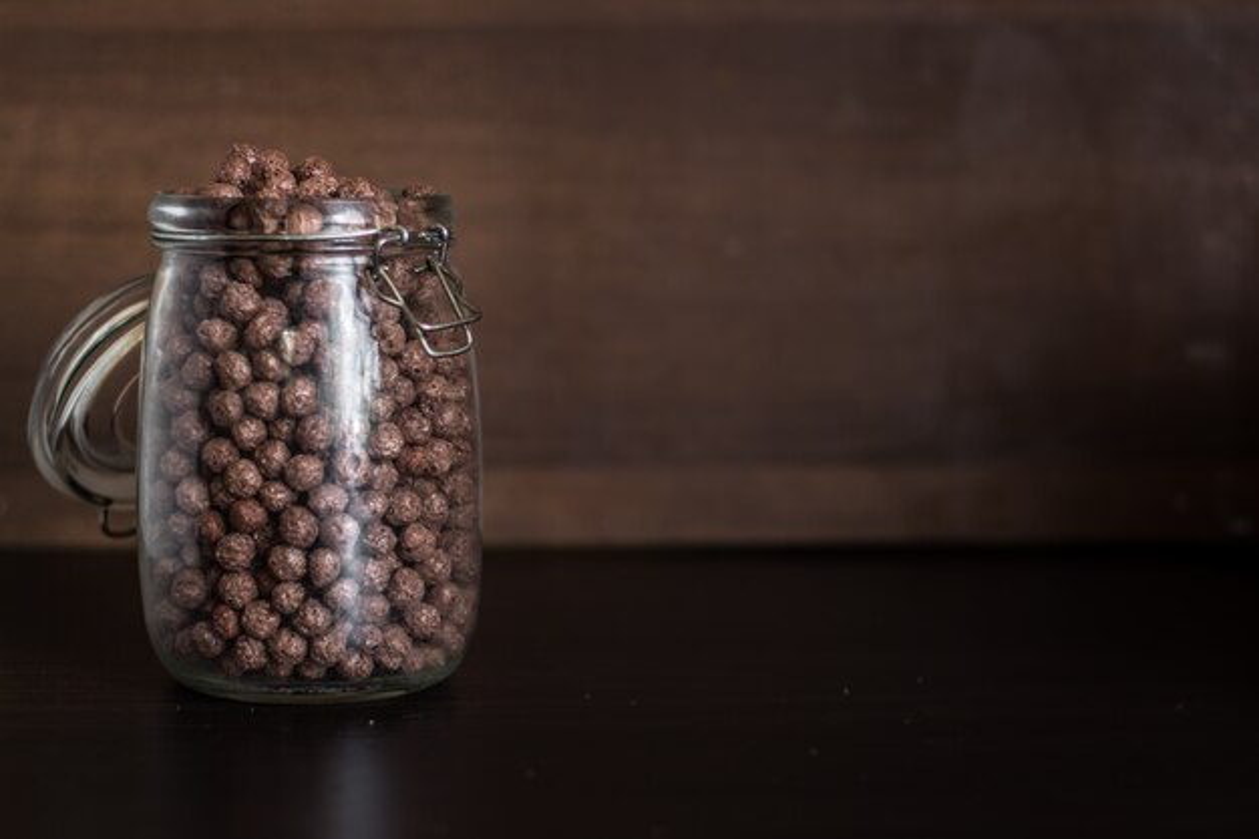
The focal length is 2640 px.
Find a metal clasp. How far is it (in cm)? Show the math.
Pixel: (443, 278)
Edges: (393, 228), (463, 353)
Size in the image = sqrt((463 - 393)^2 + (353 - 228)^2) = 143 px
Real size: about 4.7 cm
Depth = focal length * real size / size in the image = 2640 * 4.7 / 143 = 86.8 cm
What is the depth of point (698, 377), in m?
1.169
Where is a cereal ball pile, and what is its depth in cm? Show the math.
Pixel: (308, 445)
Edges: (280, 151), (328, 679)
Size in the image = sqrt((328 - 280)^2 + (679 - 151)^2) = 530 px
Real size: about 17.0 cm
Depth = focal length * real size / size in the image = 2640 * 17.0 / 530 = 84.7 cm
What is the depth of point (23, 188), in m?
1.146
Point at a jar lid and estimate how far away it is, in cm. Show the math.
Pixel: (93, 401)
Edges: (75, 497), (113, 292)
Size in the image = sqrt((113 - 75)^2 + (497 - 292)^2) = 208 px
Real size: about 7.4 cm
Depth = focal length * real size / size in the image = 2640 * 7.4 / 208 = 93.9 cm
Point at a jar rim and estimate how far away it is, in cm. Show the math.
Pixel: (278, 212)
Edges: (149, 224), (451, 216)
Size in the image = sqrt((451 - 149)^2 + (224 - 216)^2) = 302 px
Real size: about 9.7 cm
Depth = focal length * real size / size in the image = 2640 * 9.7 / 302 = 84.8 cm
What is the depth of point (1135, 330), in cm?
117.2
